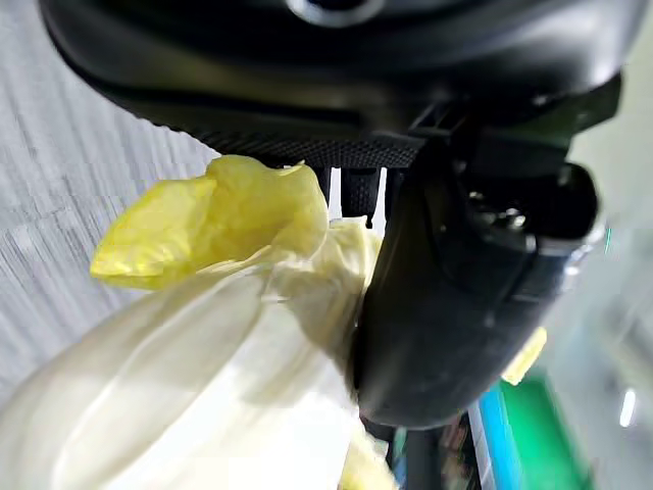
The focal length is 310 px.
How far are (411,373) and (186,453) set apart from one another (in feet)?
0.165

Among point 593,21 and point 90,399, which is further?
point 90,399

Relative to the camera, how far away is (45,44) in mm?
664

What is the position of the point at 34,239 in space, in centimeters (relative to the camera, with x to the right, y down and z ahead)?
(-71.2, -4.5, 70.5)

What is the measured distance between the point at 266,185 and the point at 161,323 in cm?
4.4

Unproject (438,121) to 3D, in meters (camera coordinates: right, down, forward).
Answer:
(0.016, -0.023, 0.052)

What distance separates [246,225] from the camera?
0.090 metres

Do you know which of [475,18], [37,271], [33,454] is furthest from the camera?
[37,271]

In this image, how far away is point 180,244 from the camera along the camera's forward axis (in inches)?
3.53

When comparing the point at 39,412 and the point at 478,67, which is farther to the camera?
the point at 39,412

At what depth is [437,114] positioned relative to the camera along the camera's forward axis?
0.051 metres

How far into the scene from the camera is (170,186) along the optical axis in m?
0.092

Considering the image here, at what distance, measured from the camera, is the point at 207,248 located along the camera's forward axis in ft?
0.298

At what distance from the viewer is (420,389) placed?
0.069 meters

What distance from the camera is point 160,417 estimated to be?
65 mm

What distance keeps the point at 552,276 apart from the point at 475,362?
0.023 metres

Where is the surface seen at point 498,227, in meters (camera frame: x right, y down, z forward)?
(0.023, -0.005, 0.045)

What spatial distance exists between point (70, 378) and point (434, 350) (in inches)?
3.11

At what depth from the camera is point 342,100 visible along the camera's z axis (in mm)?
48

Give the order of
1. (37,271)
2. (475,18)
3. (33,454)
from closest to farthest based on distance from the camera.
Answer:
(475,18) → (33,454) → (37,271)

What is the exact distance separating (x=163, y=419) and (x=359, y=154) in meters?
0.073

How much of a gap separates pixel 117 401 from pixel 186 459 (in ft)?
0.062

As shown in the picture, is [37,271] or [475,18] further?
[37,271]
